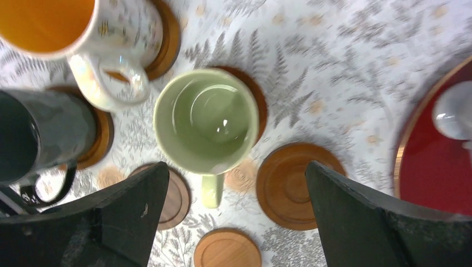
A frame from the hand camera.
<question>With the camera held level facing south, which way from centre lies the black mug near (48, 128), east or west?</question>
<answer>east</answer>
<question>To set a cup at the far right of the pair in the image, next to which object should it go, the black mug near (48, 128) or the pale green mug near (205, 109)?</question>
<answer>the pale green mug</answer>
